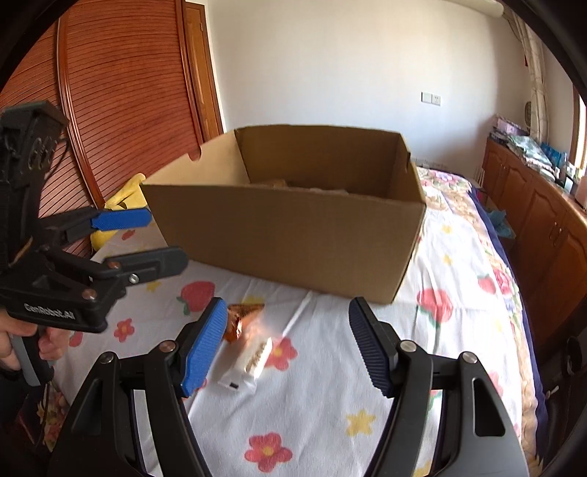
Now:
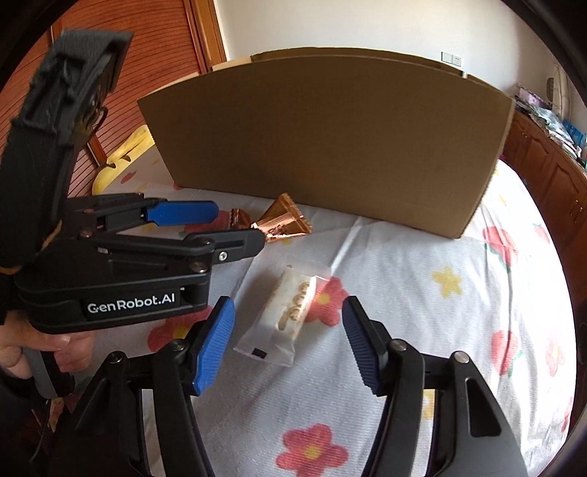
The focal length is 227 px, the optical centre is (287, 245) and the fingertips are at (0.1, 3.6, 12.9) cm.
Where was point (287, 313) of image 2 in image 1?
[251, 361]
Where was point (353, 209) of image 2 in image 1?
[307, 283]
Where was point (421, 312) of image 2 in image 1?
[348, 362]
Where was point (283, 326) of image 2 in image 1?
[249, 369]
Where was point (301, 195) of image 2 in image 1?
[268, 272]
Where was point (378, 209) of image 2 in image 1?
[325, 284]
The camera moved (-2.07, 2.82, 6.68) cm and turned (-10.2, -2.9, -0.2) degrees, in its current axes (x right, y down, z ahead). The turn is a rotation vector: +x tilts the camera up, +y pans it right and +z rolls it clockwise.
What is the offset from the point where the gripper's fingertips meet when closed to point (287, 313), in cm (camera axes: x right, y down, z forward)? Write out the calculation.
Match in image 1: (251, 361)
Lens distortion: too large to triangulate
Depth ~ 11.8 cm
Right of the camera = (x - centre x) * depth / focal length = (287 - 287) * 11.8 / 227 = 0.0 cm
Down from the camera = (y - centre y) * depth / focal length = (313 - 245) * 11.8 / 227 = 3.5 cm
Offset = (right, down, depth) - fingertips = (0.0, 3.5, 11.8) - (0.1, 3.6, 12.9) = (-0.1, -0.1, -1.1) cm
If I closed now, would that point be between the fingertips? yes
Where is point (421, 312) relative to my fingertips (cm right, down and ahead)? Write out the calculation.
Match in image 1: (348, 362)
Lens distortion: too large to triangulate
Depth ~ 11.7 cm
Right of the camera ~ 8.3 cm
Down from the camera ~ 4.1 cm
Offset = (right, down, depth) - fingertips = (8.3, 4.1, 11.7) - (0.1, 3.6, 12.9) = (8.2, 0.5, -1.2) cm
If I closed now, would that point be between the fingertips? no
